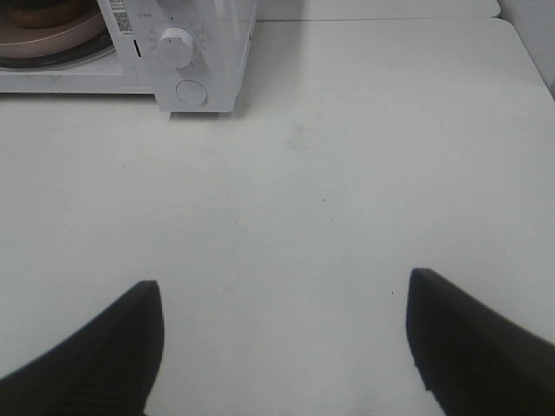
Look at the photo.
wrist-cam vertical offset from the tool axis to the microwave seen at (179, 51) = Up: 1.9 inches
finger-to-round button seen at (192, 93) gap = 16.9 inches
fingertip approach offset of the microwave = 14.7 inches
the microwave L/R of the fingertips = Left
